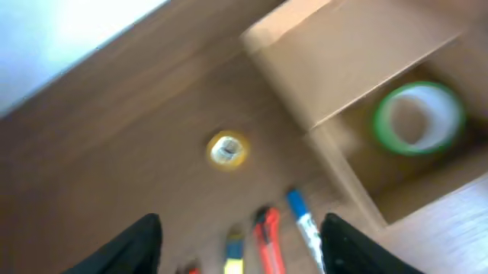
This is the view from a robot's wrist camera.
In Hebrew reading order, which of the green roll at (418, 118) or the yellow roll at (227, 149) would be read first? the green roll
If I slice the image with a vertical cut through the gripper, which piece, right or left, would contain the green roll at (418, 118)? right
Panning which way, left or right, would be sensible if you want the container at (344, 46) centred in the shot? right
